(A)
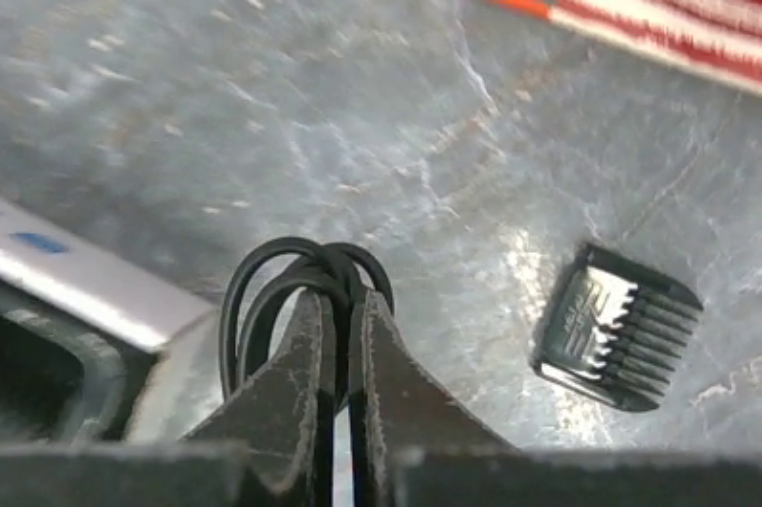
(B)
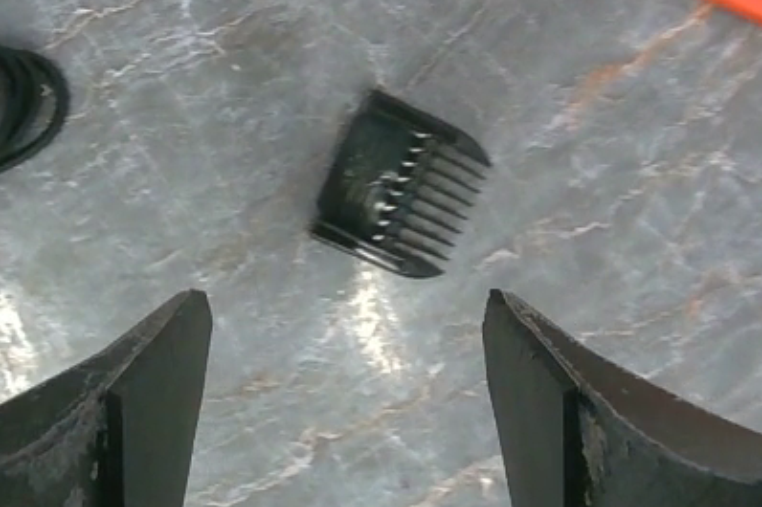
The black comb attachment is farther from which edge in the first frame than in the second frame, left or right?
left
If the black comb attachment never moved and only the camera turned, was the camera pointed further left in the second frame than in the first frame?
no
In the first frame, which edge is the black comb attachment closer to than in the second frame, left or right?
right
